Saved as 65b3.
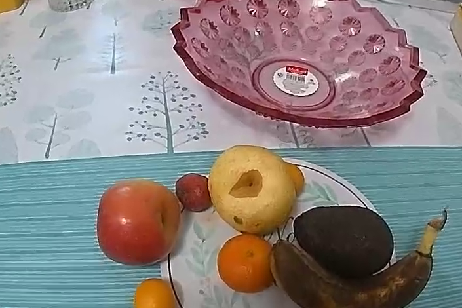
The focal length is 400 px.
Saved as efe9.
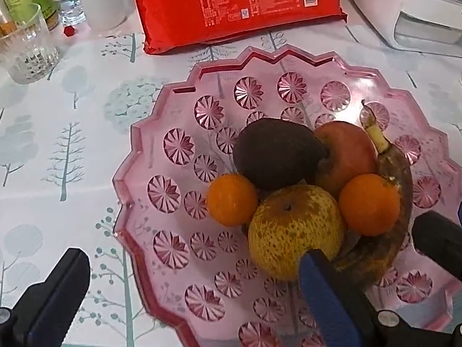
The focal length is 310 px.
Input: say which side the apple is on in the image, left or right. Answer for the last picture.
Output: Right
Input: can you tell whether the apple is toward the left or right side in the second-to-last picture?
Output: Left
